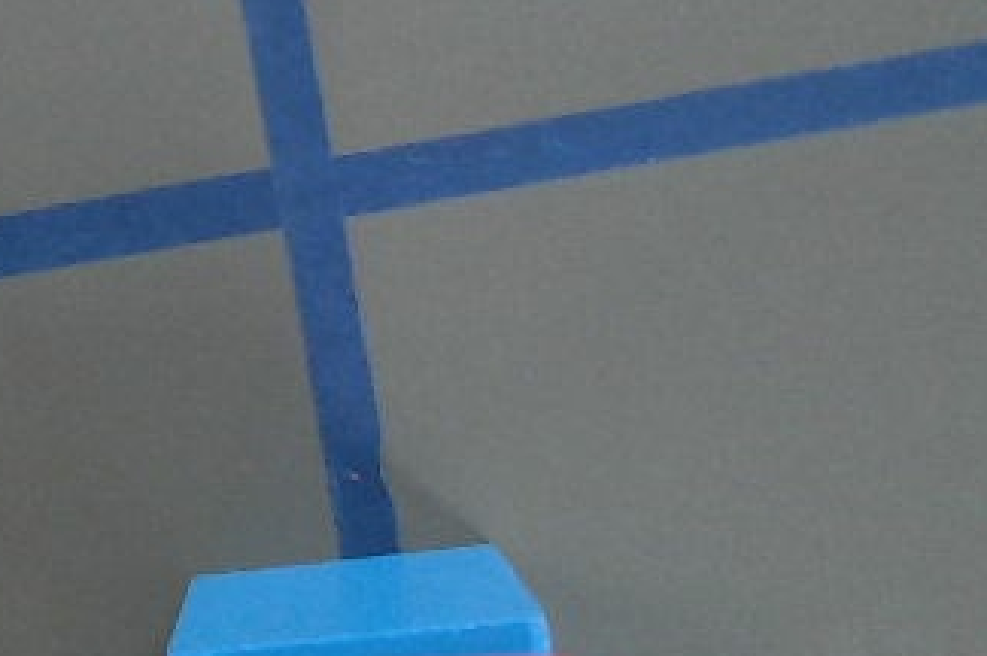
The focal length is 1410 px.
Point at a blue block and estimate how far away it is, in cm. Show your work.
Pixel: (299, 630)
Opposite edges: (181, 617), (532, 599)
Span in the image = √((532 − 181)² + (617 − 599)²) = 351 px
Real span ≈ 5.0 cm
Depth = focal length × real span ÷ span in the image = 1410 × 5.0 ÷ 351 = 20.1 cm
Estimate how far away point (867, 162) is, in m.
0.230
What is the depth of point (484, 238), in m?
0.230
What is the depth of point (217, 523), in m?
0.231
